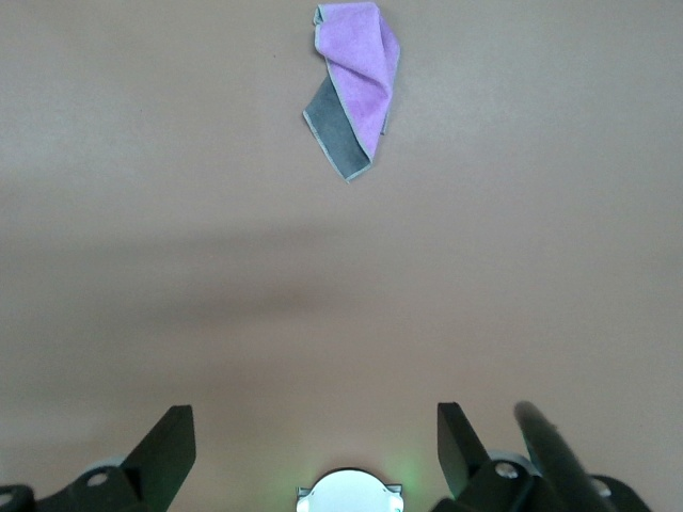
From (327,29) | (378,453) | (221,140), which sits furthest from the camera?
(378,453)

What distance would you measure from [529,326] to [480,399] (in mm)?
146

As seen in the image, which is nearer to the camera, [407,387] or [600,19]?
[600,19]

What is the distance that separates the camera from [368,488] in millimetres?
695

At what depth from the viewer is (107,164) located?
0.606 m

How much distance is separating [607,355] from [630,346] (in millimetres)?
38

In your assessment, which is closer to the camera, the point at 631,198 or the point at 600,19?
the point at 600,19

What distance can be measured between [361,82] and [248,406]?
1.779 feet

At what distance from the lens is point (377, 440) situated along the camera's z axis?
70.6 centimetres

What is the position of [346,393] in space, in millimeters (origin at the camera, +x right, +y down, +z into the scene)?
(4, 225, 687)

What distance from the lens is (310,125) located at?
58.7cm

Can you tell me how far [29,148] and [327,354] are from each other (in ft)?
1.785

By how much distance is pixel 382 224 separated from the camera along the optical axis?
62.0 cm

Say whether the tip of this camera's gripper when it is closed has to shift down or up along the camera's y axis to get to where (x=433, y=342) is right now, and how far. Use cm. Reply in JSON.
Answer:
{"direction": "down", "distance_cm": 7.7}

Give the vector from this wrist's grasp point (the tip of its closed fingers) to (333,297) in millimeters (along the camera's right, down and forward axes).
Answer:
(-6, 2, 484)

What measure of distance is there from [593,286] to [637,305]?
3.12 inches

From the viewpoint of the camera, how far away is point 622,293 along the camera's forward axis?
2.091ft

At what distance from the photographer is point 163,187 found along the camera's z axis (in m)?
0.613

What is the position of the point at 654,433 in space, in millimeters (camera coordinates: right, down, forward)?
(526, 298, 692)

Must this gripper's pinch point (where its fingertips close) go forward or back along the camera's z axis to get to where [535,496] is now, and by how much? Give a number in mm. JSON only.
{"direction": "back", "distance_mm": 65}

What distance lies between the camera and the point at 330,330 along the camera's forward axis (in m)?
0.661

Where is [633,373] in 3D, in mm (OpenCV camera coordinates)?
(473, 190, 668)

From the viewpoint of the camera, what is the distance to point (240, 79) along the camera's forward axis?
57.7cm

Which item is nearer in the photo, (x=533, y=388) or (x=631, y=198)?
(x=631, y=198)

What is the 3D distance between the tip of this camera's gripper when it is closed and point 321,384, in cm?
54.2

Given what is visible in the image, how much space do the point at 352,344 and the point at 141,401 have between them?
14.76 inches

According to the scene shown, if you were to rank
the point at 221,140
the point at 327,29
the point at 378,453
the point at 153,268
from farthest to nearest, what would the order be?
1. the point at 378,453
2. the point at 153,268
3. the point at 221,140
4. the point at 327,29
